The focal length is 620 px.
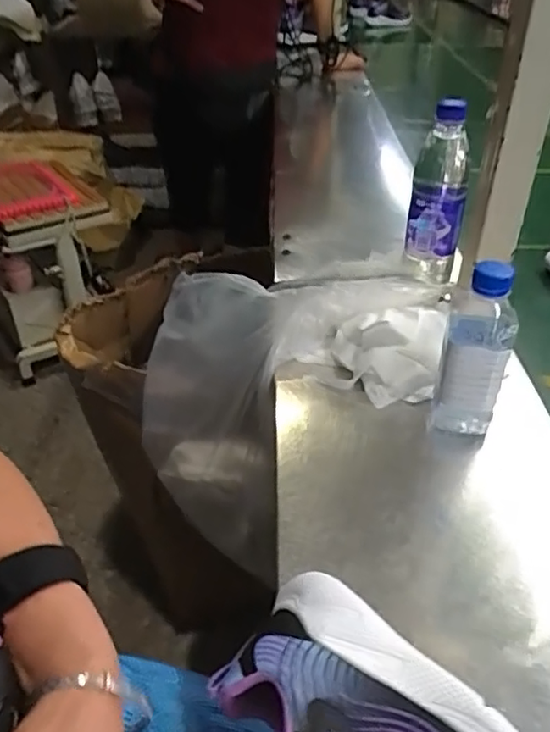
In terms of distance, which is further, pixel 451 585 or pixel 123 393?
pixel 123 393

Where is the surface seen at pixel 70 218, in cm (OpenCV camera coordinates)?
(-49.0, -35.4, 151.1)

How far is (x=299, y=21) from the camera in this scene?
1757mm

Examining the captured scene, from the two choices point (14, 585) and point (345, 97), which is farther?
point (345, 97)

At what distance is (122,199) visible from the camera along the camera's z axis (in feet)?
7.39

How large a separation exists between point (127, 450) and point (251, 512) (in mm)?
379

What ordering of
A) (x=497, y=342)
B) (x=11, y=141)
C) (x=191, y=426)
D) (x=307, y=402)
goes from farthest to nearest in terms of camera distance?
(x=11, y=141)
(x=191, y=426)
(x=307, y=402)
(x=497, y=342)

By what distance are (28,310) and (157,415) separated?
3.084ft

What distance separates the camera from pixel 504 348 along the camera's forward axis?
527 mm

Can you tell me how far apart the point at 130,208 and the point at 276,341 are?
1.76m

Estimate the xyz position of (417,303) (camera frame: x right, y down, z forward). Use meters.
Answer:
(0.158, -0.068, 0.688)

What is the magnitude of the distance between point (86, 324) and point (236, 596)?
22.46 inches

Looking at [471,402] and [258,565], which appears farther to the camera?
[258,565]

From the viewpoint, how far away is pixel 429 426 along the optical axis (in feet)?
1.94

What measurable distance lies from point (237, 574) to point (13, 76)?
7.587 feet

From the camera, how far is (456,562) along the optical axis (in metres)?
0.47

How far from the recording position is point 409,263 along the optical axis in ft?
2.41

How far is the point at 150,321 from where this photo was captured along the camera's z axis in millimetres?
1199

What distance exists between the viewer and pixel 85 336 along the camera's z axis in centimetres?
113.7

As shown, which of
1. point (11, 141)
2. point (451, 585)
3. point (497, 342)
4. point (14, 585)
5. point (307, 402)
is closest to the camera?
point (14, 585)

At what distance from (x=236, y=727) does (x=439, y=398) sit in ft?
1.07

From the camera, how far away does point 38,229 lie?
145.9 cm

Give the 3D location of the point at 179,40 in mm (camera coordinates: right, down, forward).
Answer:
(-215, -732, 1431)
